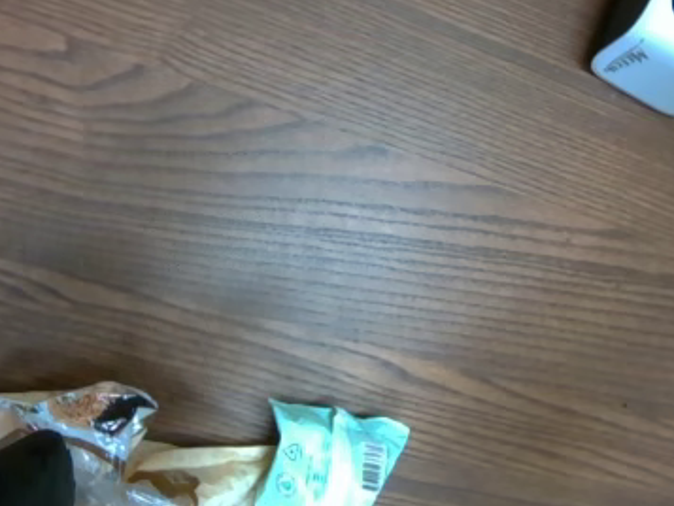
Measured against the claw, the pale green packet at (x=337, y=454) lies left.
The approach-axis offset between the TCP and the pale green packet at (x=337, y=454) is 0.174 m.
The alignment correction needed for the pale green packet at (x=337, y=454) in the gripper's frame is 0.028 m to the left and 0.168 m down.
